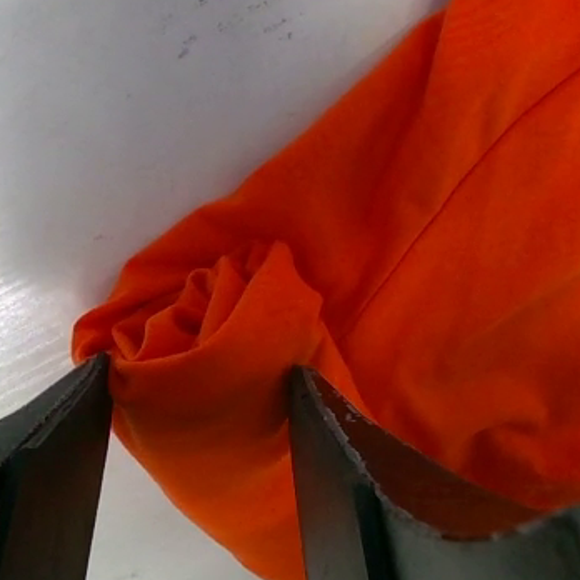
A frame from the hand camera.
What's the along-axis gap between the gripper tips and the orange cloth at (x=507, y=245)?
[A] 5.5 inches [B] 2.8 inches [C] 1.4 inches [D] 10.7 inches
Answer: C
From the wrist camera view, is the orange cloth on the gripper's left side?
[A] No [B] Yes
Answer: A
